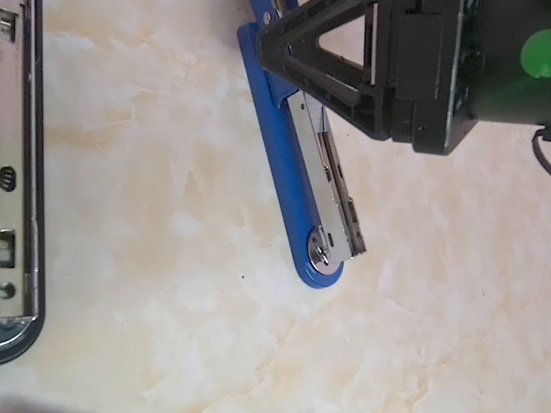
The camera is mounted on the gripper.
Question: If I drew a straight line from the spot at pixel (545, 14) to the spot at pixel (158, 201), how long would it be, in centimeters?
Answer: 17.7

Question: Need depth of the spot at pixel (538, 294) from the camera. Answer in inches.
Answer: 18.3

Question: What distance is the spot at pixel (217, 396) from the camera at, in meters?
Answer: 0.233

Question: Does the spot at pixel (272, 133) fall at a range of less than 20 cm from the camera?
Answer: No

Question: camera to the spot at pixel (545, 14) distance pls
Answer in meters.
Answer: 0.166

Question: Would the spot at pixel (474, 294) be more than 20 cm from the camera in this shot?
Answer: Yes

